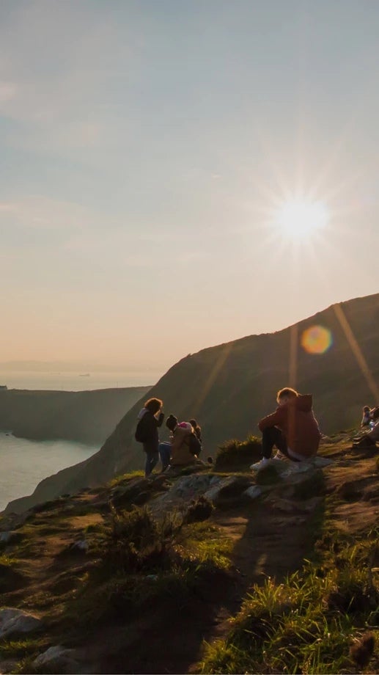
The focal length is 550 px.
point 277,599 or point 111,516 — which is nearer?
point 277,599

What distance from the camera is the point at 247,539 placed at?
26.2 ft

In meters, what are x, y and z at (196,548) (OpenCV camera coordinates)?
(0.09, 2.76, 7.17)

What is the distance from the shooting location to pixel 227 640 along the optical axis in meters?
4.75

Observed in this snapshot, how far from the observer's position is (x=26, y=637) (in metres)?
5.81

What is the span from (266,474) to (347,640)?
697 centimetres

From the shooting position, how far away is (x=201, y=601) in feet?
19.1

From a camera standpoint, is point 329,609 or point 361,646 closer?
point 361,646

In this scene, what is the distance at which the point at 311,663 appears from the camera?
4102 mm

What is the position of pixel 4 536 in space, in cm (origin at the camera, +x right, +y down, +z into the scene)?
(-370, 398, 1095)

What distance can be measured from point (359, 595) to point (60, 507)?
11.2m

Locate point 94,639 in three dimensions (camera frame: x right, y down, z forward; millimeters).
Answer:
(-933, 2977, 5398)

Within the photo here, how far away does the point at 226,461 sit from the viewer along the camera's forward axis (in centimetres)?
1466

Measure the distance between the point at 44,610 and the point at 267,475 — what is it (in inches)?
225

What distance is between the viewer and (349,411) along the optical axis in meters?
49.9

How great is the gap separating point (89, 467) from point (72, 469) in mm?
2668

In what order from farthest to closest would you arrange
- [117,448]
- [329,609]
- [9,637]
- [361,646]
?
[117,448] → [9,637] → [329,609] → [361,646]

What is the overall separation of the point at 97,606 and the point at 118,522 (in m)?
1.34

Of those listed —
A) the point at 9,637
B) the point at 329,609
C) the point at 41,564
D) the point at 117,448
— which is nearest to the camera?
the point at 329,609

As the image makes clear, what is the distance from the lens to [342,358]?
2512 inches

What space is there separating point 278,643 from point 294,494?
17.9 ft

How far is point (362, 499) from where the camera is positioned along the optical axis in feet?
28.8

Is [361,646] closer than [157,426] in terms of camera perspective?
Yes
